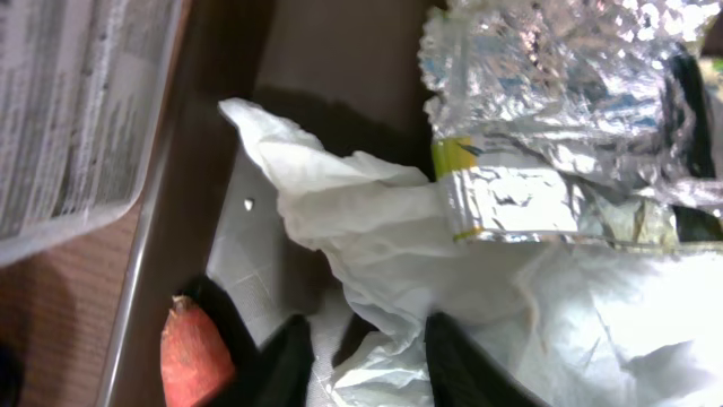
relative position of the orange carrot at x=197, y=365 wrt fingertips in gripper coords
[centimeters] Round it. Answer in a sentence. My fingers reach the orange carrot at x=197, y=365 once I move 4 cm to the left, 0 cm down and 1 cm back.
